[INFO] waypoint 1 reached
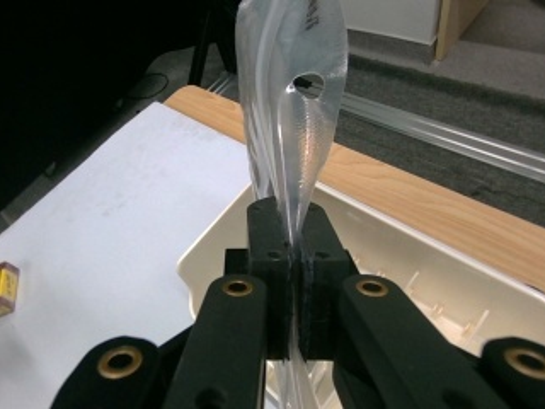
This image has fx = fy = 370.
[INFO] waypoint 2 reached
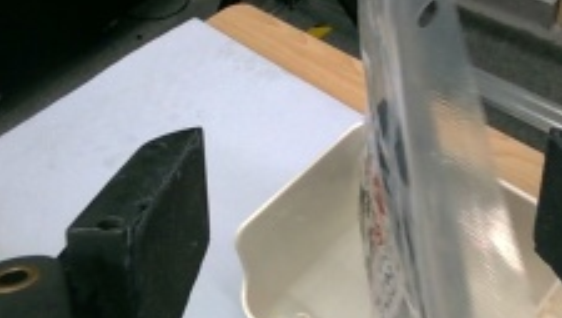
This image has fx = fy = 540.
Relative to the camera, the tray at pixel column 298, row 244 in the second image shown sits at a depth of 35.3 cm.
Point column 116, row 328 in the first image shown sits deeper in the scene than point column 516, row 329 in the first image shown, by 13.0 cm.
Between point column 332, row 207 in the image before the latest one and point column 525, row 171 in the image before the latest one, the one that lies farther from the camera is point column 525, row 171 in the image before the latest one.
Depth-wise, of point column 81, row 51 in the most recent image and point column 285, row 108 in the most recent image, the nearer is point column 285, row 108 in the most recent image.
